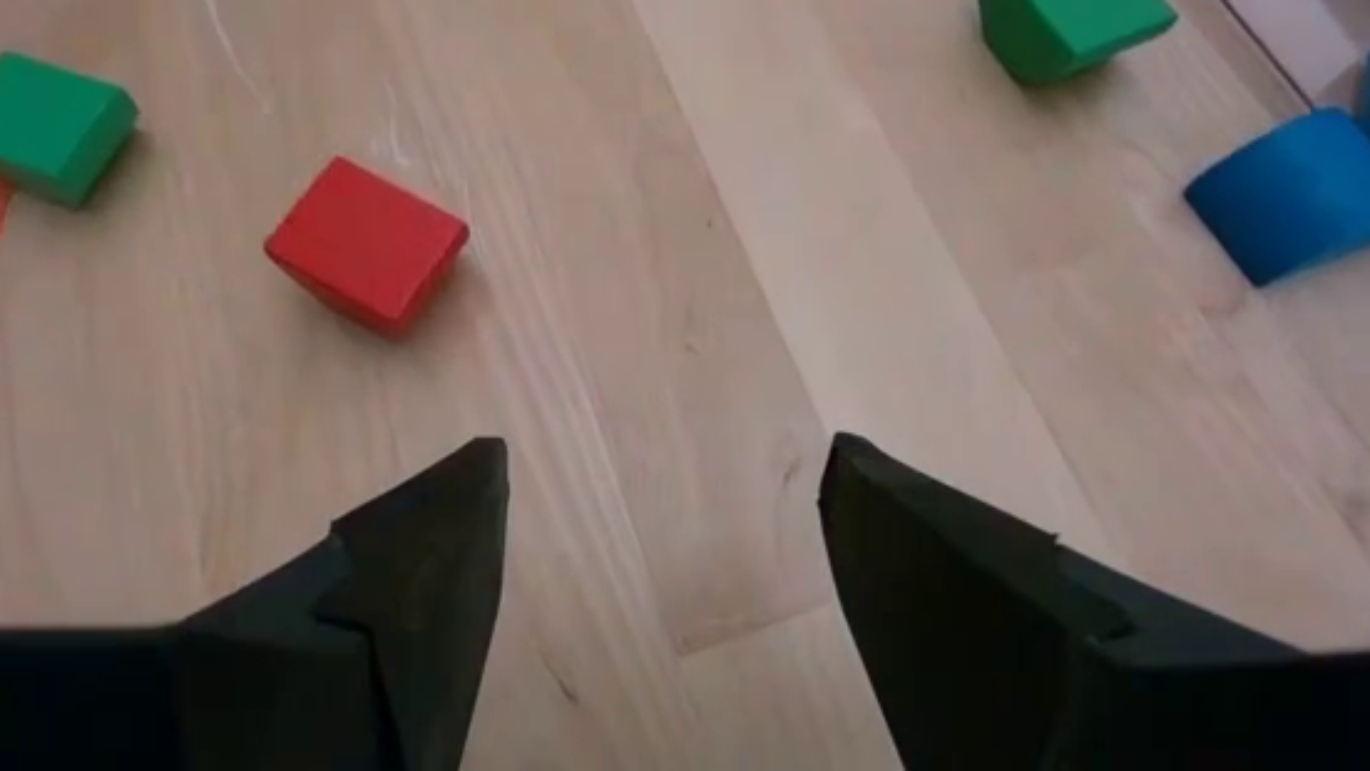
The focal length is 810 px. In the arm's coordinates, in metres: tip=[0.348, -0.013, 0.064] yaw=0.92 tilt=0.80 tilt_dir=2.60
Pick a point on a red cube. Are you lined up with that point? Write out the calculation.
Red cube: at (364, 244)
Spot straight below the gripper: (687, 553)
Gap right in the picture ≈ -0.070 m
Gap up in the picture ≈ 0.065 m
Picture right, in the arm's axes = (cos(yaw), sin(yaw)) = (cos(0.92), sin(0.92)) = (0.606, 0.796)
Picture up, in the arm's axes = (-sin(yaw), cos(yaw)) = (-0.796, 0.606)
Move = gap right * picture right + gap up * picture up = -0.070 * (0.606, 0.796) + 0.065 * (-0.796, 0.606) = (-0.094, -0.016) m
New position = tip + move = (0.348, -0.013) + (-0.094, -0.016) = (0.254, -0.029) m
Distance to move = sqrt((-0.094)^2 + (-0.016)^2) = 0.095 m
Lined up (within 0.02 m)? 0.095 >= 0.02, so no
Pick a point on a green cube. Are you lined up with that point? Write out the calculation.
Green cube: at (1072, 8)
Spot straight below the gripper: (687, 553)
Gap right in the picture ≈ 0.101 m
Gap up in the picture ≈ 0.127 m
Picture right, in the arm's axes = (cos(yaw), sin(yaw)) = (cos(0.92), sin(0.92)) = (0.606, 0.796)
Picture up, in the arm's axes = (-sin(yaw), cos(yaw)) = (-0.796, 0.606)
Move = gap right * picture right + gap up * picture up = 0.101 * (0.606, 0.796) + 0.127 * (-0.796, 0.606) = (-0.040, 0.157) m
New position = tip + move = (0.348, -0.013) + (-0.040, 0.157) = (0.308, 0.144) m
Distance to move = sqrt((-0.040)^2 + 0.157^2) = 0.162 m
Lined up (within 0.02 m)? 0.162 >= 0.02, so no
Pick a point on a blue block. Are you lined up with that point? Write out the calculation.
Blue block: at (1286, 200)
Spot straight below the gripper: (687, 553)
Gap right in the picture ≈ 0.138 m
Gap up in the picture ≈ 0.073 m
Picture right, in the arm's axes = (cos(yaw), sin(yaw)) = (cos(0.92), sin(0.92)) = (0.606, 0.796)
Picture up, in the arm's axes = (-sin(yaw), cos(yaw)) = (-0.796, 0.606)
Move = gap right * picture right + gap up * picture up = 0.138 * (0.606, 0.796) + 0.073 * (-0.796, 0.606) = (0.026, 0.154) m
New position = tip + move = (0.348, -0.013) + (0.026, 0.154) = (0.374, 0.141) m
Distance to move = sqrt(0.026^2 + 0.154^2) = 0.156 m
Lined up (within 0.02 m)? 0.156 >= 0.02, so no
